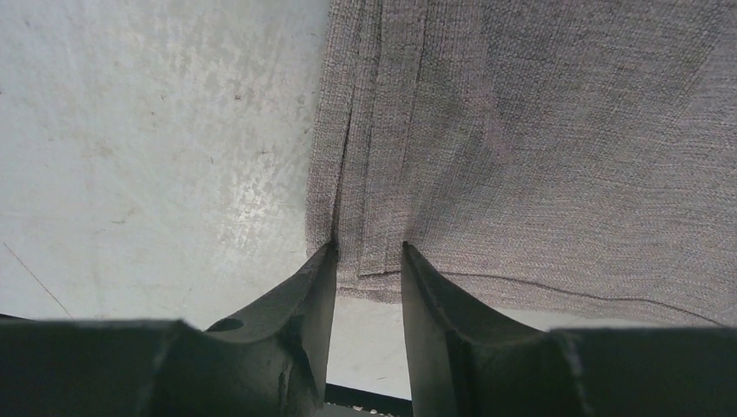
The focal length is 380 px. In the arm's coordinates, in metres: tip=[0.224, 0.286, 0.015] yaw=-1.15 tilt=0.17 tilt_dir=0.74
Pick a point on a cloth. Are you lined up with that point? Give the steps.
Cloth: pixel (526, 143)
Spot straight below the gripper: (368, 247)
Gap right in the picture ≈ 0.050 m
Gap up in the picture ≈ 0.050 m
Picture right, in the arm's axes = (cos(yaw), sin(yaw)) = (cos(-1.15), sin(-1.15)) = (0.408, -0.913)
Picture up, in the arm's axes = (-sin(yaw), cos(yaw)) = (0.913, 0.408)
Move = gap right × picture right + gap up × picture up = 0.050 × (0.408, -0.913) + 0.050 × (0.913, 0.408) = (0.066, -0.025) m
New position = tip + move = (0.224, 0.286) + (0.066, -0.025) = (0.290, 0.261) m
Length of the move = √(0.066² + (-0.025)²) = 0.071 m
Lined up (within 0.02 m)? 0.071 ≥ 0.02, so no
